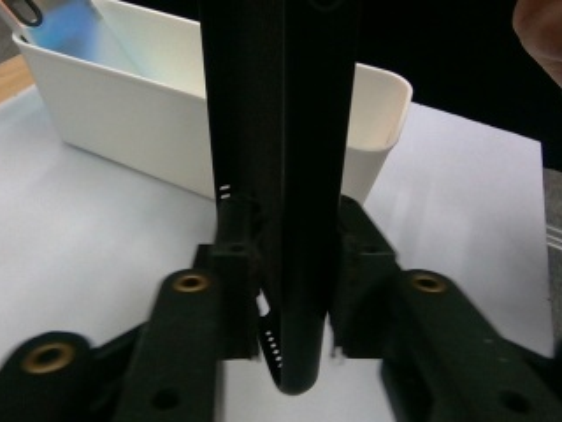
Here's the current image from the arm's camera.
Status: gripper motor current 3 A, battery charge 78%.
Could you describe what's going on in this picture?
A black gripper is holding a long, glossy black object upright between its two jaws. Behind it, a white open-topped bin sits on a pale surface, with something blue at its left end. Part of a person's skin, perhaps a fingertip, shows at the upper right edge.
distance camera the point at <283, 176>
I'd estimate 7.0cm.
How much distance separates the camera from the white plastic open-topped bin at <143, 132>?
Its depth is about 27.0cm.
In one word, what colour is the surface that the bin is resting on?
White
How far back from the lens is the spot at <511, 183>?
Roughly 36.8cm from the viewpoint.
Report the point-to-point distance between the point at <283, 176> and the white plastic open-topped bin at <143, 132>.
About 23.0cm, straight-line.
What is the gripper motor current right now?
3 A
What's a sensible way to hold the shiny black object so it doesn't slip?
Grip it firmly from both sides
